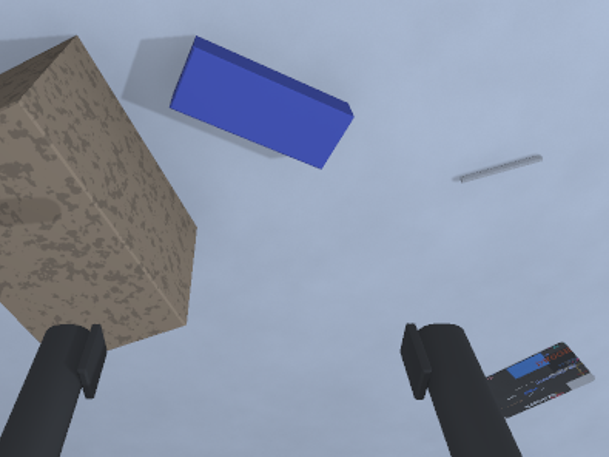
<question>How far off is the card seen at 538,379 from whoever took this picture, in cm? Digits only.</question>
<answer>39.1</answer>
<question>Pixel 316,388 closer than pixel 441,56? Write 1 for yes and 0 for no.</question>
<answer>0</answer>
<question>Estimate the camera's range to pixel 558,142. (in cm) Digits only.</question>
<answer>27.5</answer>
<question>Tell me how far into the scene the box seen at 53,201 sits, measured from the camera. (in cm) Digits only.</question>
<answer>17.8</answer>
<question>Work out how far pixel 558,142 is from the block seen at 259,104. (in cm) Digits only.</question>
<answer>15.4</answer>
<question>Estimate, in the real 3D scene, the distance from pixel 316,388 to the box seen at 53,201. (in cm) Digits only.</question>
<answer>25.6</answer>
<question>How far does the block seen at 259,104 lie from the point of view of this shot, in cm? Digits only.</question>
<answer>22.5</answer>
<question>Let me check the distance from the card seen at 538,379 to pixel 441,56. (in cm) Digits only.</question>
<answer>25.7</answer>
